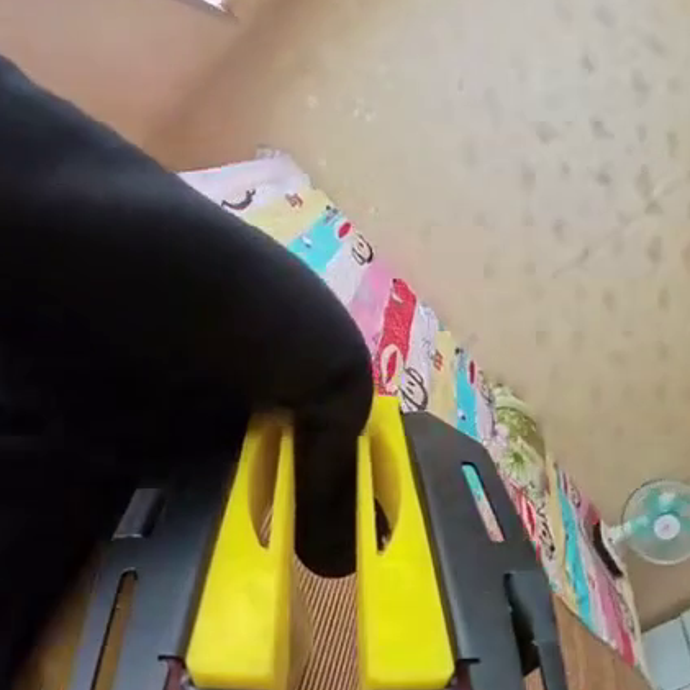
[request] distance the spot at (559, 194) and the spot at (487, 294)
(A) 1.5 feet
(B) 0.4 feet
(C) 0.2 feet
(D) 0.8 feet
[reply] (A)
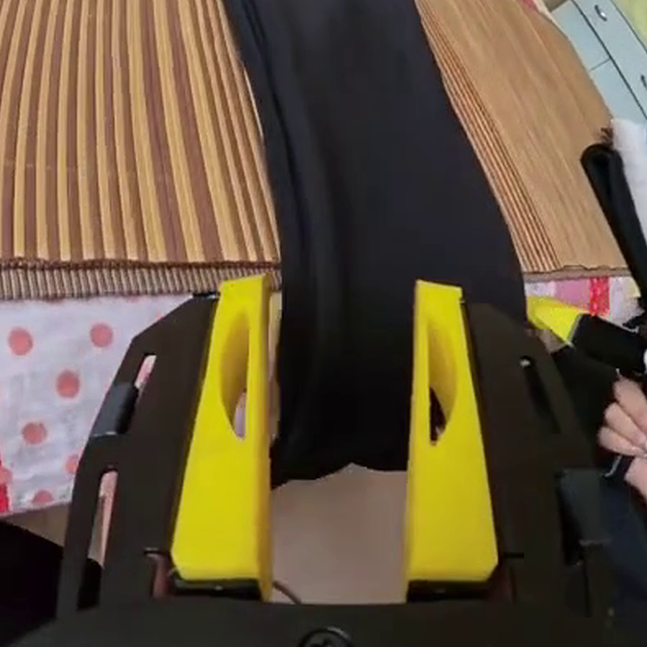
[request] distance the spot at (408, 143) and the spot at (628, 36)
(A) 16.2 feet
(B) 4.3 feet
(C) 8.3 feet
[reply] (C)
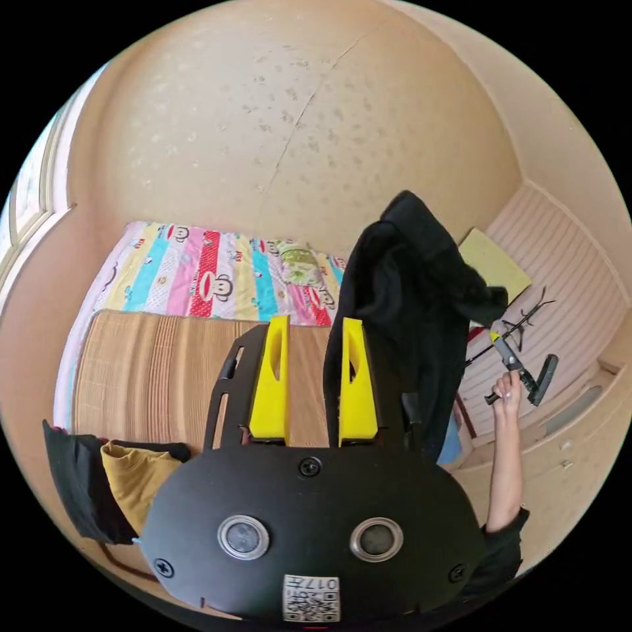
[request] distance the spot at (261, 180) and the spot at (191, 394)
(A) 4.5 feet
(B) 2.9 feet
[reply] (A)
